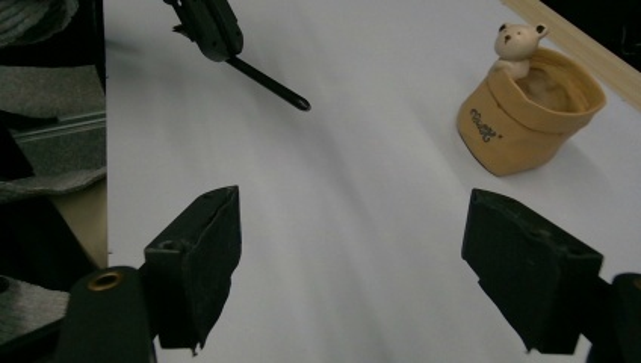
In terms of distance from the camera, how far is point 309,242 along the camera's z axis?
24.2cm

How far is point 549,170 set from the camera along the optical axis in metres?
0.286

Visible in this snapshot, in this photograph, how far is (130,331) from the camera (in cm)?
5.0

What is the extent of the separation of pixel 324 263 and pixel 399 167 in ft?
0.356

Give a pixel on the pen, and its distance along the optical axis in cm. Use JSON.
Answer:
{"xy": [269, 83], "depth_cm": 19.9}

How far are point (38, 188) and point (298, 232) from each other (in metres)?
0.278

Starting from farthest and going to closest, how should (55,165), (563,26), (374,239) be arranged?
1. (55,165)
2. (563,26)
3. (374,239)

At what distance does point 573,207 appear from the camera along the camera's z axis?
265 millimetres

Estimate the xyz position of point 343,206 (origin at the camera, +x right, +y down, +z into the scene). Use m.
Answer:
(0.019, 0.020, 0.260)

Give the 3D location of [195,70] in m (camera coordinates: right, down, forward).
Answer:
(-0.132, -0.118, 0.347)

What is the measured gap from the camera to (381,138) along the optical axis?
30.1 cm

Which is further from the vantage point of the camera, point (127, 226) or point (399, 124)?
point (399, 124)

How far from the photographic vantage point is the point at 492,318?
0.215 m

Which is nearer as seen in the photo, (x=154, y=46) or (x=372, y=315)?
(x=372, y=315)

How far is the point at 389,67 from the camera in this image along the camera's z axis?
0.360m

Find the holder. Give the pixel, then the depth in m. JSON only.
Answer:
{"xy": [529, 126], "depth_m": 0.230}

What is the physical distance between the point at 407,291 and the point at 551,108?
7.65 inches

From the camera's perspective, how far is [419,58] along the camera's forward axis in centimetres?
37.0

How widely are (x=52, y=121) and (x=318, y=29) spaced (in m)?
1.174
